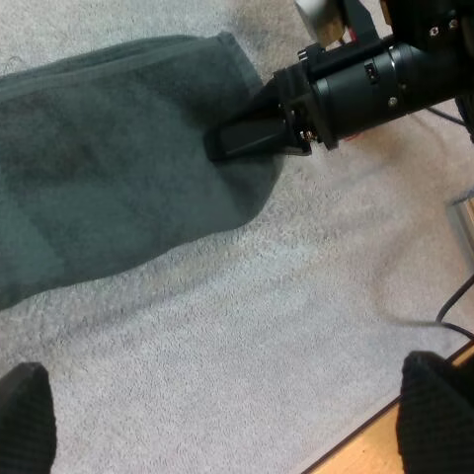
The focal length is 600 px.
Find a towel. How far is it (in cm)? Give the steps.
Location: (62, 173)
Edges: (50, 65), (99, 276)
Apparent span = sqrt((99 - 50)^2 + (276 - 65)^2) = 217 px
True span ≈ 14.9 cm
Depth = focal length * true span / apparent span = 600 * 14.9 / 217 = 41.2 cm
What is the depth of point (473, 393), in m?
0.084
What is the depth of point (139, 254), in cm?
40.8
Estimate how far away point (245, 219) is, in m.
0.463
